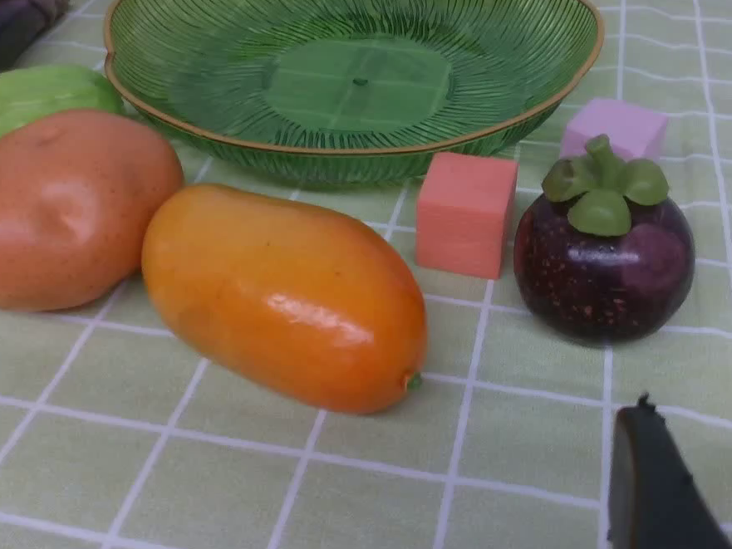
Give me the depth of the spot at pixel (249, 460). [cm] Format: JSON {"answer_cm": 24.5}
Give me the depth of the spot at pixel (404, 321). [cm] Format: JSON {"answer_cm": 22.4}
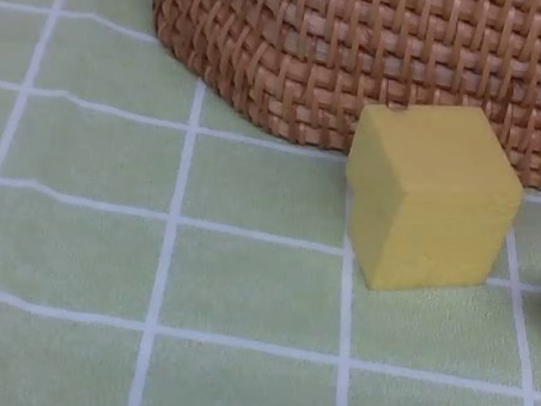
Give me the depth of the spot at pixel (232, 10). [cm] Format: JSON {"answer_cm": 30.0}
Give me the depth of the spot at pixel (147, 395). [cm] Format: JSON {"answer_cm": 23.2}
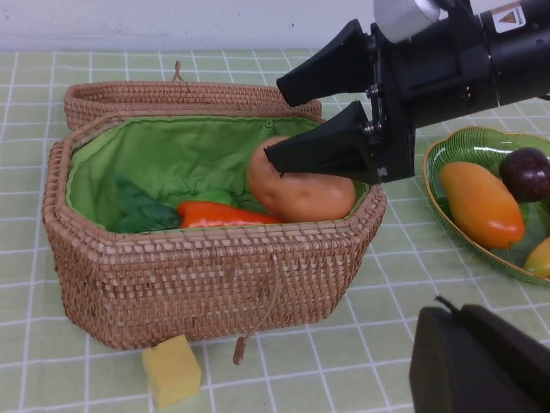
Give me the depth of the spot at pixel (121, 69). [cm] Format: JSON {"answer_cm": 72.8}
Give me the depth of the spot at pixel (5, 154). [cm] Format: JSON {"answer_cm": 56.0}
